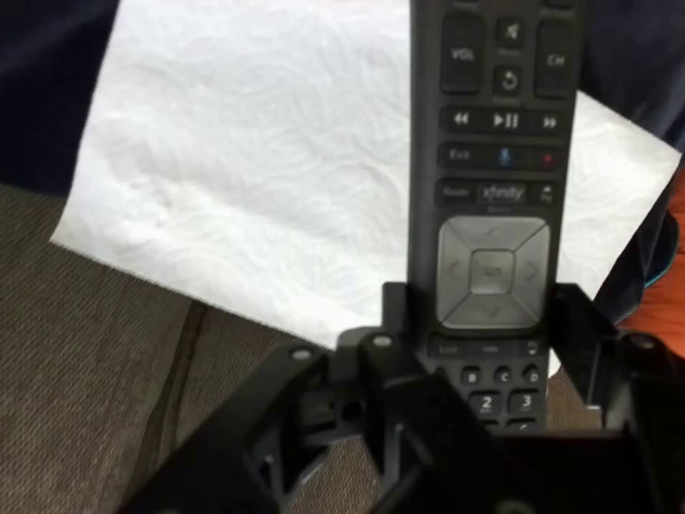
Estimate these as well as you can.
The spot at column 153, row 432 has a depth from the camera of 0.363 m.
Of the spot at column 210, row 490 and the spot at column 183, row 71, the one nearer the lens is the spot at column 210, row 490.
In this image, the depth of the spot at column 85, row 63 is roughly 0.244 m.
